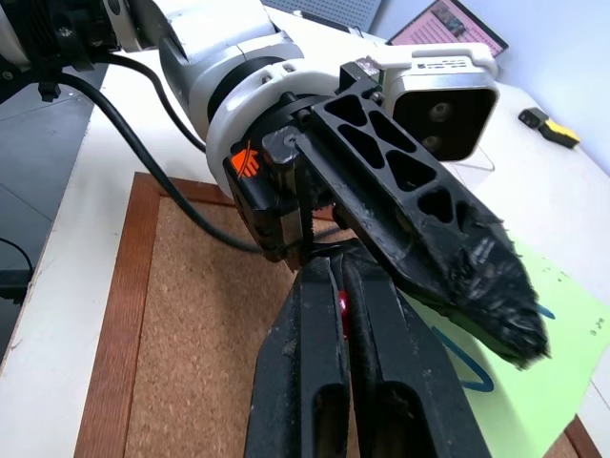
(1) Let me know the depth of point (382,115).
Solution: 0.108 meters
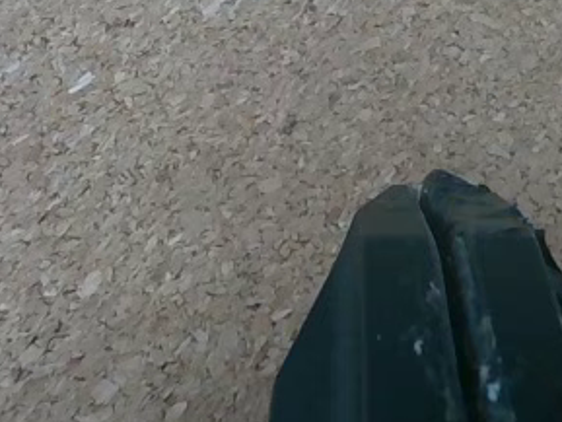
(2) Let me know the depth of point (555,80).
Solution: 0.114 meters
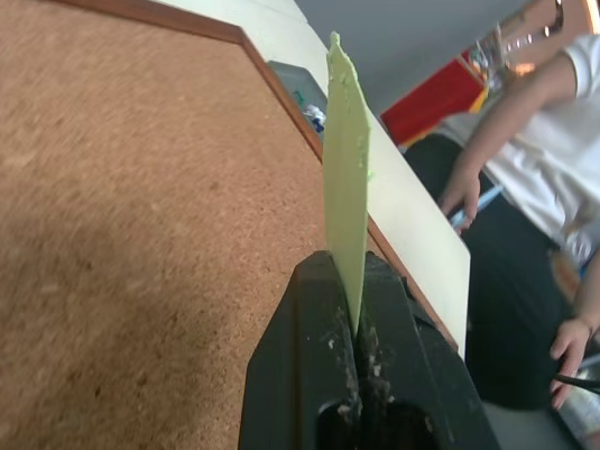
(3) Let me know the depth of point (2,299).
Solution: 0.105 meters
